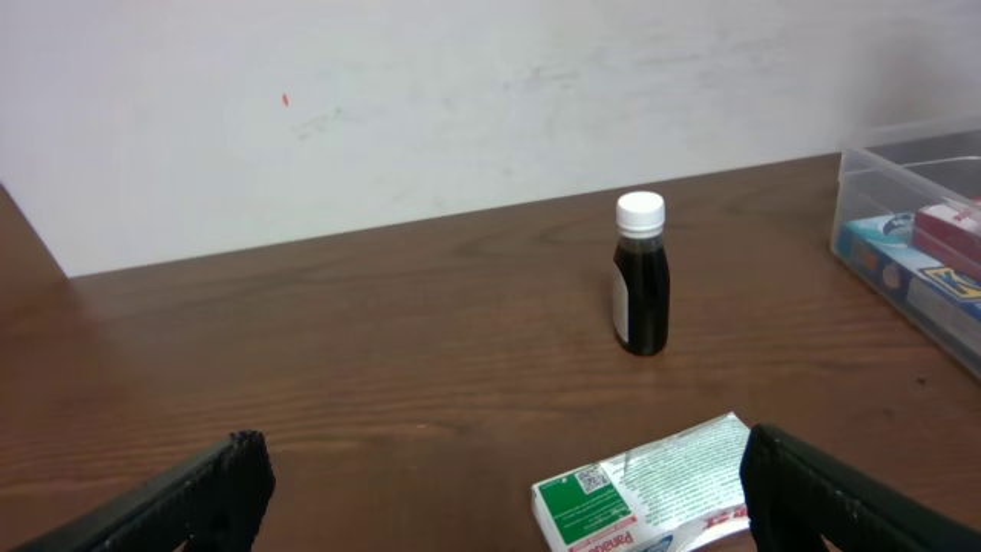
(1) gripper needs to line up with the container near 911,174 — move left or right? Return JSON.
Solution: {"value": "right"}
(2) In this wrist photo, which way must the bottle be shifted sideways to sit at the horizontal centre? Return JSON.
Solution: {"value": "left"}
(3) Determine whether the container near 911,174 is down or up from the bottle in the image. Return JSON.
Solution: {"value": "up"}
